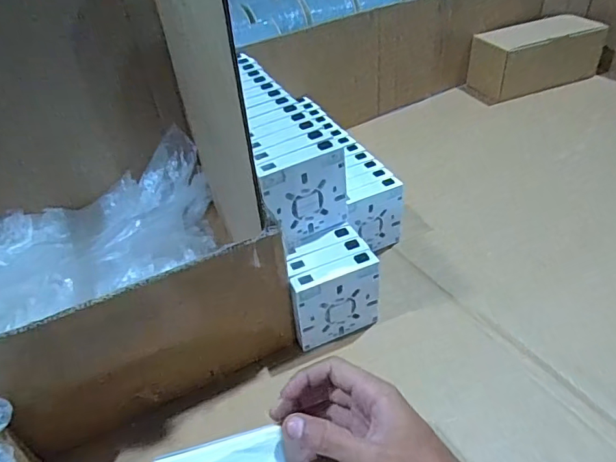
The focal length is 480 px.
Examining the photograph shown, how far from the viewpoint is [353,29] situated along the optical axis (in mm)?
728

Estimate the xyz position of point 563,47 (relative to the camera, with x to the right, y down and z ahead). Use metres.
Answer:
(0.423, -0.305, 0.799)

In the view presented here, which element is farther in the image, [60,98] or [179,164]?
[179,164]

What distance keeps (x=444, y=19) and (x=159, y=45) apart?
19.49 inches

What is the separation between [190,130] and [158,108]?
0.152 feet

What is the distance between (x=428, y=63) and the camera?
83.6 centimetres

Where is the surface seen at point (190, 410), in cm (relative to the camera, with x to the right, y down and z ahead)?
(-11.0, 16.9, 45.2)

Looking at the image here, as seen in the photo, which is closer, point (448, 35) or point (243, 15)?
point (448, 35)

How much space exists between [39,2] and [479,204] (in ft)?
1.848

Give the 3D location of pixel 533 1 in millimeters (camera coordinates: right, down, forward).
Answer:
(411, -420, 879)

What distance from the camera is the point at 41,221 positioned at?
0.575 meters

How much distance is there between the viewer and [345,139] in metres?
0.624

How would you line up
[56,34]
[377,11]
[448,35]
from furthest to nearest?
[448,35] → [377,11] → [56,34]

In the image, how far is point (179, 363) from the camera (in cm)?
42.6

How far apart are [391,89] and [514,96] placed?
21.3 cm

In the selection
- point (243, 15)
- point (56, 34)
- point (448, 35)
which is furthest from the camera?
point (243, 15)

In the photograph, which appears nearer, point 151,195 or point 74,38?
point 74,38

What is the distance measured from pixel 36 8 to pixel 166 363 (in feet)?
1.240

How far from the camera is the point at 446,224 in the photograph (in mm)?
609

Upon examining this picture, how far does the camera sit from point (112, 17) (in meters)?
0.516

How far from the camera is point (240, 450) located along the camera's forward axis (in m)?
0.325

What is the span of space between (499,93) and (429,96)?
0.389 feet

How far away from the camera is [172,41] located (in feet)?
1.809
